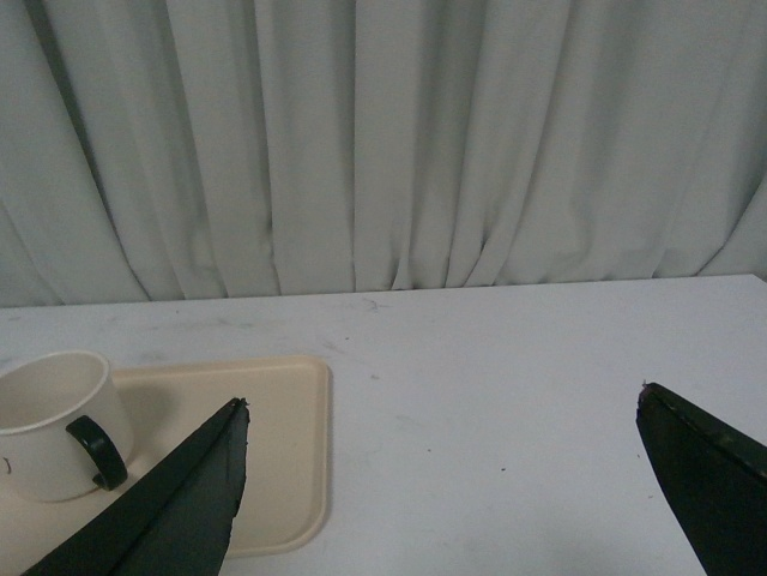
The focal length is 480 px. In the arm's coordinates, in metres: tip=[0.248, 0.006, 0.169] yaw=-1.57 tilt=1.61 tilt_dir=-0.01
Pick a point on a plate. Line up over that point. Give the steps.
Plate: pixel (281, 444)
Going straight down, the gripper lands: below the picture
Error right in the picture ≈ -0.107 m
Error up in the picture ≈ 0.236 m
Picture right, in the arm's axes = (cos(yaw), sin(yaw)) = (cos(-1.57), sin(-1.57)) = (0.001, -1.000)
Picture up, in the arm's axes = (-sin(yaw), cos(yaw)) = (1.000, 0.001)
Move = error right × picture right + error up × picture up = -0.107 × (0.001, -1.000) + 0.236 × (1.000, 0.001) = (0.236, 0.107) m
New position = tip + move = (0.248, 0.006) + (0.236, 0.107) = (0.484, 0.113) m
Distance to move = √(0.236² + 0.107²) = 0.259 m
Lined up before the move (within 0.02 m)? 0.259 ≥ 0.02, so no
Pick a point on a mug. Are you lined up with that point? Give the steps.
Mug: pixel (54, 421)
Going straight down, the gripper lands: below the picture
Error right in the picture ≈ -0.248 m
Error up in the picture ≈ 0.178 m
Picture right, in the arm's axes = (cos(yaw), sin(yaw)) = (cos(-1.57), sin(-1.57)) = (0.001, -1.000)
Picture up, in the arm's axes = (-sin(yaw), cos(yaw)) = (1.000, 0.001)
Move = error right × picture right + error up × picture up = -0.248 × (0.001, -1.000) + 0.178 × (1.000, 0.001) = (0.178, 0.248) m
New position = tip + move = (0.248, 0.006) + (0.178, 0.248) = (0.426, 0.254) m
Distance to move = √(0.178² + 0.248²) = 0.305 m
Lined up (within 0.02 m)? 0.305 ≥ 0.02, so no
